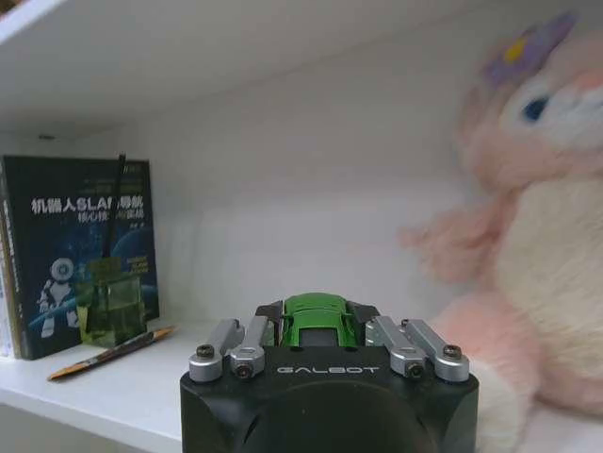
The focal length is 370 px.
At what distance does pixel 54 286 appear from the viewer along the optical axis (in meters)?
0.48

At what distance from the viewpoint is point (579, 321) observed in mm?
211

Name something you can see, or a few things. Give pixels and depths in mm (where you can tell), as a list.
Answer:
- tiny green toy car (319, 319)
- green bottle (111, 301): 454 mm

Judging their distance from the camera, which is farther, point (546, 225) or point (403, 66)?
point (403, 66)

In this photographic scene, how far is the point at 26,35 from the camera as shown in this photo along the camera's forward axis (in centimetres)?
30.7

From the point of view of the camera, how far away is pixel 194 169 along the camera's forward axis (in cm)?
53.3

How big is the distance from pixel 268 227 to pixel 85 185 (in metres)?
0.26

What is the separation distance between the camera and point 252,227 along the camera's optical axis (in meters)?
0.49

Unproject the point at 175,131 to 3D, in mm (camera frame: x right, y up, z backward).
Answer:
(-181, 144, -543)

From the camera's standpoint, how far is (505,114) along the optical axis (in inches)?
10.54

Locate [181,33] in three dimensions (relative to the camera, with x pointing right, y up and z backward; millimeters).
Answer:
(-104, 175, -327)

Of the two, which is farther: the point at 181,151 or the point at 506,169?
the point at 181,151

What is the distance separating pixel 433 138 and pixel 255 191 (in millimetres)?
227

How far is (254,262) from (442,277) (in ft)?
0.89

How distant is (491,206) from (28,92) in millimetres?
501

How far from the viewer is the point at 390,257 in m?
0.40

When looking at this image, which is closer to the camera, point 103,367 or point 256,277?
point 103,367

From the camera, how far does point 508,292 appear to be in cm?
24.4
